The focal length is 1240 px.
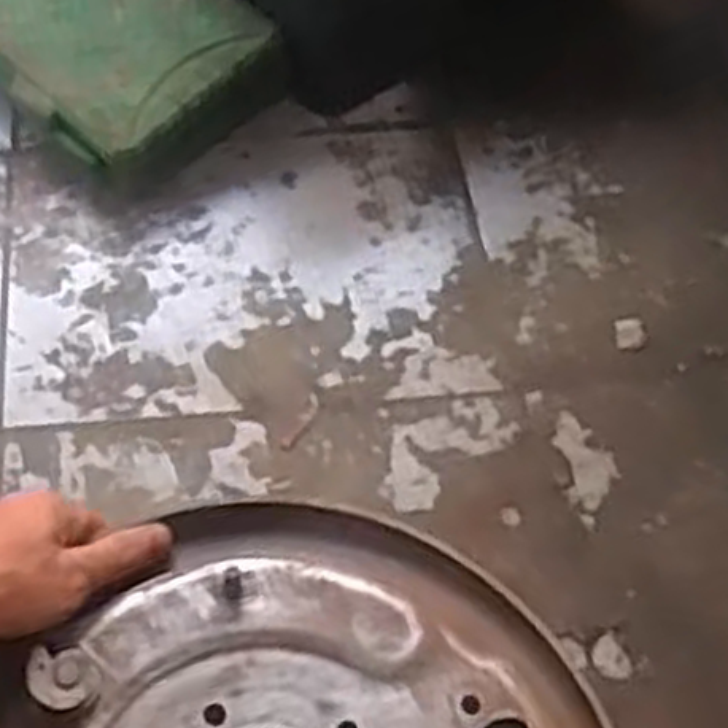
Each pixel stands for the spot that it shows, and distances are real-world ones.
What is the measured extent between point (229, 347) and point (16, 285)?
0.625ft

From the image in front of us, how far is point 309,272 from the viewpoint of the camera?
1047 mm

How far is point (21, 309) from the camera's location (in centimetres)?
100.7

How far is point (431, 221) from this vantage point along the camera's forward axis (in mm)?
1092

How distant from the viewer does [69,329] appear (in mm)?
998

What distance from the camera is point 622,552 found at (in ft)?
2.992

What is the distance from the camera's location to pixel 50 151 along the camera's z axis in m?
1.086

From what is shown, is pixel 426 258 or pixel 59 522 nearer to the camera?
pixel 59 522

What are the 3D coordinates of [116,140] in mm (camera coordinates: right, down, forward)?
(-215, -194, 1055)

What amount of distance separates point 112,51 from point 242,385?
0.335m

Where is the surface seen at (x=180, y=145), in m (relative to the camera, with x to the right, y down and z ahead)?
(-0.162, -0.193, 1.078)

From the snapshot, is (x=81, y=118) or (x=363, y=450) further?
(x=81, y=118)

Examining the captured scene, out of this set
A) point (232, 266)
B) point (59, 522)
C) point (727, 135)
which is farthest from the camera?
point (727, 135)

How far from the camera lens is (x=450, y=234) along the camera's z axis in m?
1.086

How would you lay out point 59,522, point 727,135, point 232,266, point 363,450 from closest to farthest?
point 59,522, point 363,450, point 232,266, point 727,135

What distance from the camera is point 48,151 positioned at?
1.086 meters

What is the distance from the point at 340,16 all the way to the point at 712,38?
1.437ft

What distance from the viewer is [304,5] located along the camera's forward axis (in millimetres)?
1071

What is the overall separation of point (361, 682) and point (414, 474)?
0.401 m

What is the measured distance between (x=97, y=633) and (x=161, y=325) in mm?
484

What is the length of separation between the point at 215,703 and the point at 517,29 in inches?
33.42

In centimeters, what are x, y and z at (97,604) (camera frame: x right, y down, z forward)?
(-11.8, 10.6, 54.8)
